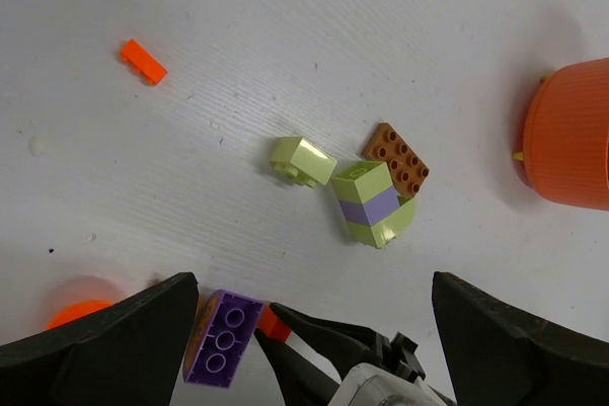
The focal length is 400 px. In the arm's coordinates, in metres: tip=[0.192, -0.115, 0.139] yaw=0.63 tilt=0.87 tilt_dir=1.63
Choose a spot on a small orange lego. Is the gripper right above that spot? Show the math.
Small orange lego: pixel (145, 65)
Spot straight below the gripper: (208, 231)
Offset right in the picture ≈ -0.032 m
Offset up in the picture ≈ 0.097 m
Picture right, in the arm's axes = (cos(yaw), sin(yaw)) = (cos(0.63), sin(0.63)) = (0.808, 0.589)
Picture up, in the arm's axes = (-sin(yaw), cos(yaw)) = (-0.589, 0.808)
Move = offset right * picture right + offset up * picture up = -0.032 * (0.808, 0.589) + 0.097 * (-0.589, 0.808) = (-0.083, 0.060) m
Target = tip + move = (0.192, -0.115) + (-0.083, 0.060) = (0.109, -0.055) m
Distance to move = sqrt((-0.083)^2 + 0.060^2) = 0.102 m
Lined up (within 0.02 m)? 0.102 >= 0.02, so no
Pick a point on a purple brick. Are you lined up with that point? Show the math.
Purple brick: pixel (226, 322)
Spot straight below the gripper: (208, 231)
Offset right in the picture ≈ 0.003 m
Offset up in the picture ≈ -0.058 m
Picture right, in the arm's axes = (cos(yaw), sin(yaw)) = (cos(0.63), sin(0.63)) = (0.808, 0.589)
Picture up, in the arm's axes = (-sin(yaw), cos(yaw)) = (-0.589, 0.808)
Move = offset right * picture right + offset up * picture up = 0.003 * (0.808, 0.589) + (-0.058) * (-0.589, 0.808) = (0.037, -0.045) m
Target = tip + move = (0.192, -0.115) + (0.037, -0.045) = (0.229, -0.160) m
Distance to move = sqrt(0.037^2 + (-0.045)^2) = 0.058 m
Lined up (within 0.02 m)? 0.058 >= 0.02, so no
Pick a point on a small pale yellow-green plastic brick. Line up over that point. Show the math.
Small pale yellow-green plastic brick: pixel (296, 158)
Spot straight below the gripper: (208, 231)
Offset right in the picture ≈ 0.049 m
Offset up in the picture ≈ 0.046 m
Picture right, in the arm's axes = (cos(yaw), sin(yaw)) = (cos(0.63), sin(0.63)) = (0.808, 0.589)
Picture up, in the arm's axes = (-sin(yaw), cos(yaw)) = (-0.589, 0.808)
Move = offset right * picture right + offset up * picture up = 0.049 * (0.808, 0.589) + 0.046 * (-0.589, 0.808) = (0.012, 0.066) m
Target = tip + move = (0.192, -0.115) + (0.012, 0.066) = (0.204, -0.049) m
Distance to move = sqrt(0.012^2 + 0.066^2) = 0.067 m
Lined up before moving (within 0.02 m)? 0.067 >= 0.02, so no
